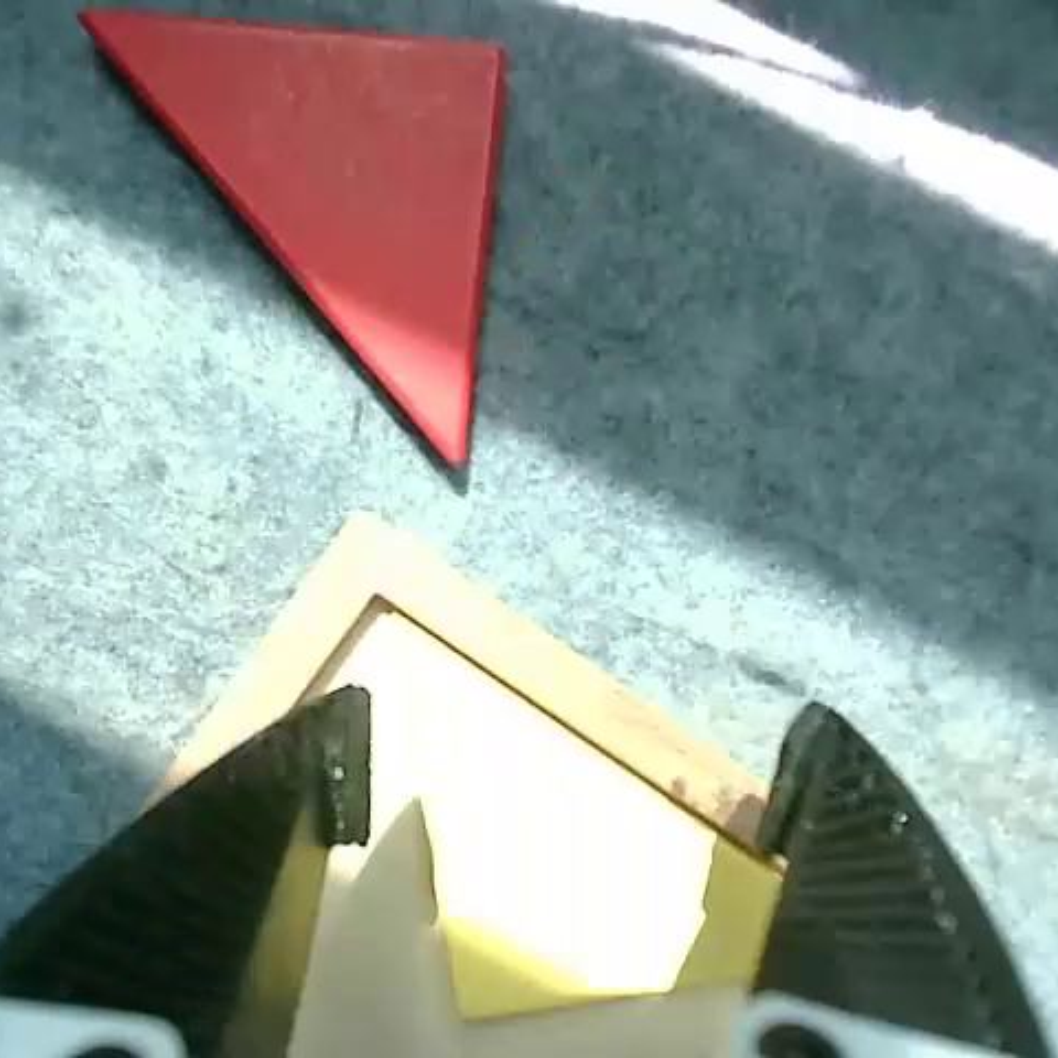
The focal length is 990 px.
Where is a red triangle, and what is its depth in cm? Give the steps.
Position in the image: (351, 144)
Edge pixels: (264, 244), (497, 48)
Span in the image = √((497 − 264)² + (244 − 48)²) = 304 px
Actual span ≈ 4.7 cm
Distance from the camera = focal length × actual span / span in the image = 990 × 4.7 / 304 = 15.3 cm
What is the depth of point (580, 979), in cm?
16.4
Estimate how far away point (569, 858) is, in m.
0.164
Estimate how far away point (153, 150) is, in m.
0.165
